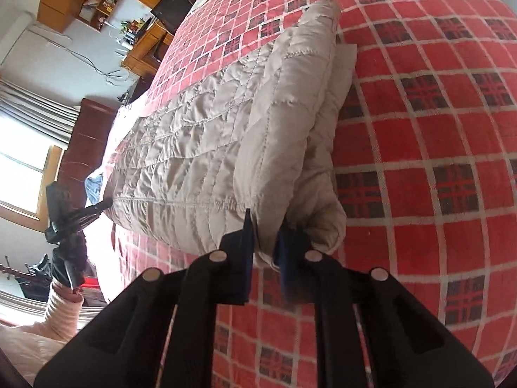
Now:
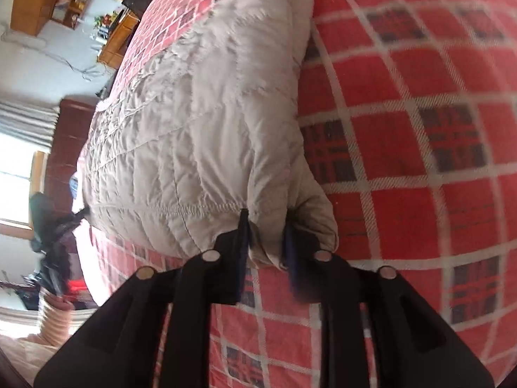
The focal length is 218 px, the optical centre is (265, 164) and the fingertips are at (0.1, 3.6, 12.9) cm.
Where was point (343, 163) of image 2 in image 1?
[375, 205]
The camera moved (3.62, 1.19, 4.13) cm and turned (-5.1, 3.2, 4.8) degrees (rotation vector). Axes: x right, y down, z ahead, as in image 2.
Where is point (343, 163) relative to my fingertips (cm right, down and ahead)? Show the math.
Same point in image 1: (375, 205)
Lens distortion: too large to triangulate
Depth ≈ 12.9 cm
Right of the camera ≈ 4.8 cm
Down from the camera ≈ -0.1 cm
Offset = (right, down, depth) − fingertips = (4.8, -0.1, 12.9) − (0.1, 3.6, 12.9) = (4.7, -3.7, 0.0) cm
Between the fingers? no
